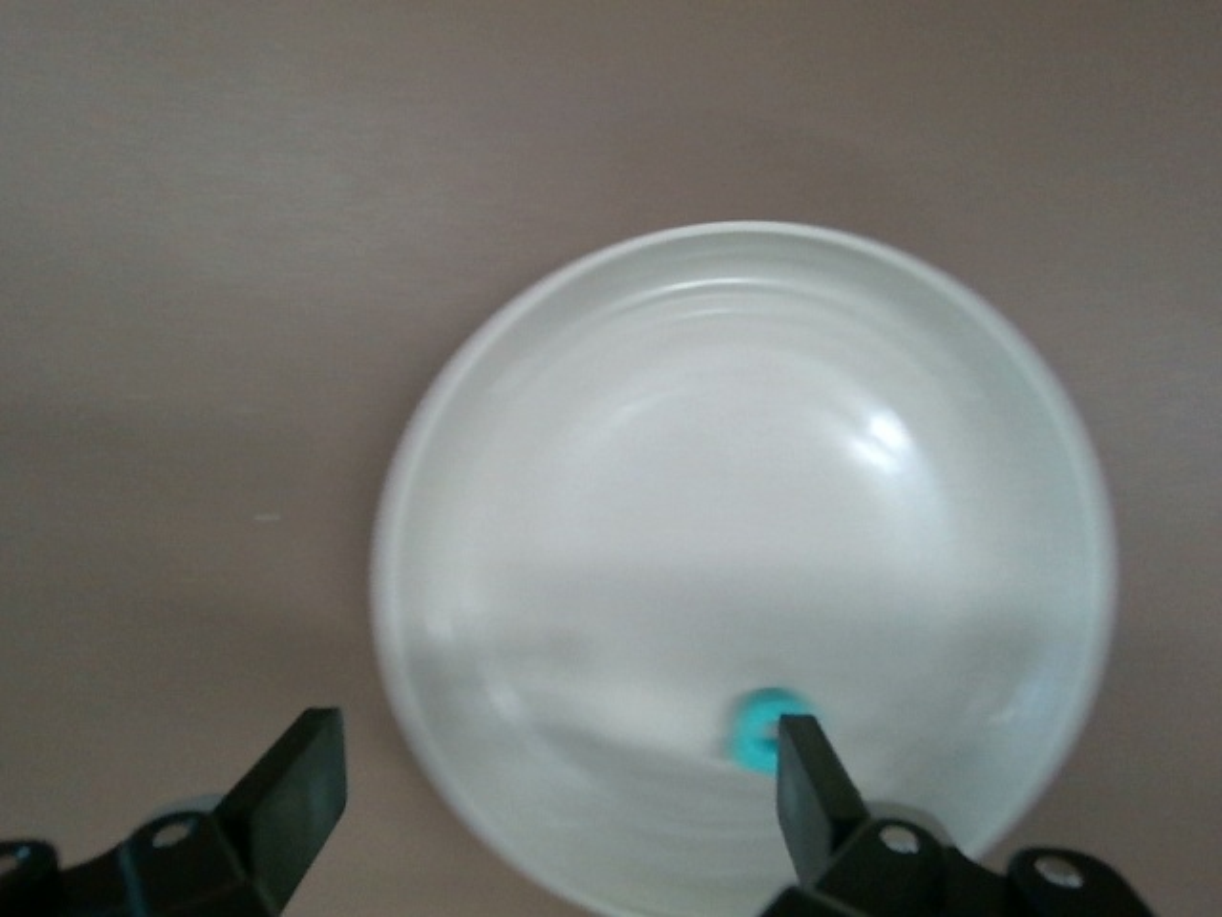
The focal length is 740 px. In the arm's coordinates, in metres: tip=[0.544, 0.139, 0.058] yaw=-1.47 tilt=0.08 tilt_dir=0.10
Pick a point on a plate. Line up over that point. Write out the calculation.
Plate: pixel (749, 469)
Spot straight below the gripper: (578, 653)
Gap right in the image: about 0.051 m
Gap up in the image: about 0.054 m
Image right, in the arm's axes = (cos(yaw), sin(yaw)) = (cos(-1.47), sin(-1.47)) = (0.101, -0.995)
Image up, in the arm's axes = (-sin(yaw), cos(yaw)) = (0.995, 0.101)
Move = gap right * image right + gap up * image up = 0.051 * (0.101, -0.995) + 0.054 * (0.995, 0.101) = (0.059, -0.045) m
Goal = tip + move = (0.544, 0.139) + (0.059, -0.045) = (0.603, 0.094) m
Distance to move = sqrt(0.059^2 + (-0.045)^2) = 0.074 m
Already lined up (within 0.02 m)? 0.074 >= 0.02, so no
